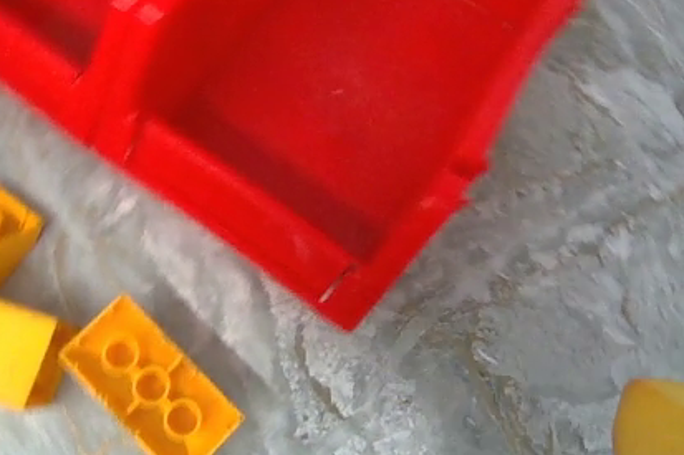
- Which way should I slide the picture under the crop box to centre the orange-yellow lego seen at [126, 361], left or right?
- right
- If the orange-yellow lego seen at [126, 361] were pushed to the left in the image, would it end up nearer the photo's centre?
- no
